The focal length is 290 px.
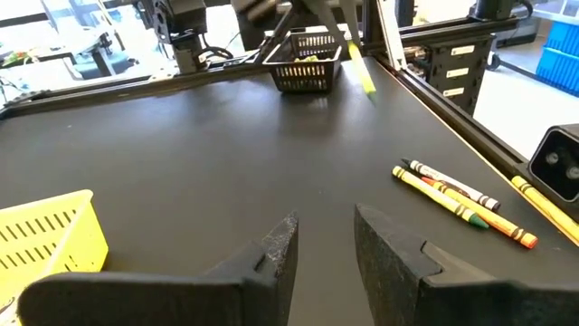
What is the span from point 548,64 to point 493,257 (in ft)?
8.39

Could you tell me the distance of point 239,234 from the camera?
0.816 feet

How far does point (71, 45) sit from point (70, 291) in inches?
84.43

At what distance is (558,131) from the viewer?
0.21 meters

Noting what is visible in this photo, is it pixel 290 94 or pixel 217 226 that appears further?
pixel 290 94

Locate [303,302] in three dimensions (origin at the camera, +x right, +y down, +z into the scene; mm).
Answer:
(7, 90, 192)

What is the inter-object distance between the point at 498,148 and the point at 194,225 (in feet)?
0.98

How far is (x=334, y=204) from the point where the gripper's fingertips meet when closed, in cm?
15.5

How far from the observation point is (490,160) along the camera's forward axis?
28.6cm

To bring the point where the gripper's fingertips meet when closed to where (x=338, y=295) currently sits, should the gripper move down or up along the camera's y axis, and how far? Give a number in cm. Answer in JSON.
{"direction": "down", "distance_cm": 6.6}

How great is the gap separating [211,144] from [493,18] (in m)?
0.58

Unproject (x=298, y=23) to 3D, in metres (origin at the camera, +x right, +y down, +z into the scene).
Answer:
(0.011, -0.261, 0.537)

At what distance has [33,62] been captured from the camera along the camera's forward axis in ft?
4.96

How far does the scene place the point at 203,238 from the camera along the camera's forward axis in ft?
0.82

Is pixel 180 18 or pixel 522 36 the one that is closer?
pixel 180 18

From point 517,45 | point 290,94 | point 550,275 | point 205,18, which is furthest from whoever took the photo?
point 517,45

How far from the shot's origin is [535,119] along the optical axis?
5.511ft

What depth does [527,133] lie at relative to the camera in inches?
62.48

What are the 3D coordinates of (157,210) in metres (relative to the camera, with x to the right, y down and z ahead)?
(-0.132, 0.044, 0.288)

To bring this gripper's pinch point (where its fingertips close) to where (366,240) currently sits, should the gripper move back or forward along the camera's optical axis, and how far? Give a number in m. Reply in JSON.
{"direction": "back", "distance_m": 0.025}

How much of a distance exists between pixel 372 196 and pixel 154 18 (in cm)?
50.8

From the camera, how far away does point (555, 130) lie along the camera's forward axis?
214 millimetres

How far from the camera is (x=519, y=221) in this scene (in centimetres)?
21.9

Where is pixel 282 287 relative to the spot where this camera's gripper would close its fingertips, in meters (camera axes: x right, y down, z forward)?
(-0.012, 0.011, -0.037)

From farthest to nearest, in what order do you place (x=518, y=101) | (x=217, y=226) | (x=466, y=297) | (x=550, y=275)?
(x=518, y=101)
(x=217, y=226)
(x=550, y=275)
(x=466, y=297)

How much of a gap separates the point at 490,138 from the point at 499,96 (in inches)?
83.45

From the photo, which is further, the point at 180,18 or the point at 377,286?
the point at 180,18
